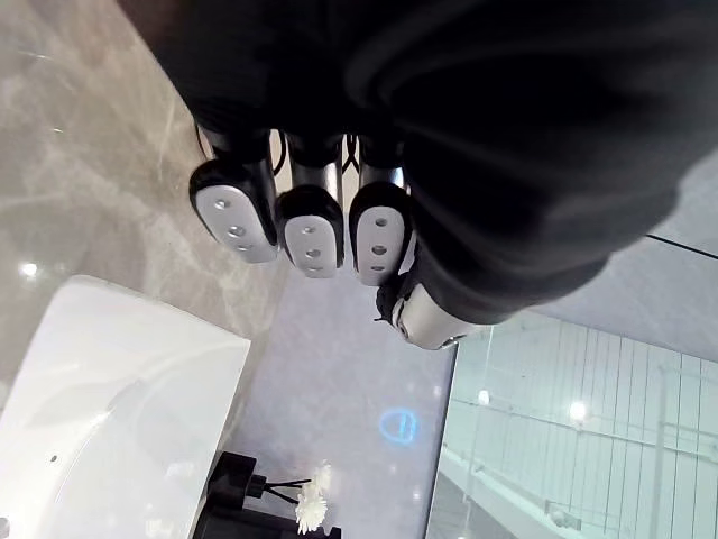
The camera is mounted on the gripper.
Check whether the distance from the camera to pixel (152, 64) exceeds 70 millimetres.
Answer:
Yes.
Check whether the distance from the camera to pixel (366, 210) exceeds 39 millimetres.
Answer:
Yes.
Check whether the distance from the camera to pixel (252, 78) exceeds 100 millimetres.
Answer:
No.
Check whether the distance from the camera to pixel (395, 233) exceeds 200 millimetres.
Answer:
No.
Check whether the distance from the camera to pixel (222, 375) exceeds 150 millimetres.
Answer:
Yes.
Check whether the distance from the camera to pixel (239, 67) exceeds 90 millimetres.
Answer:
No.
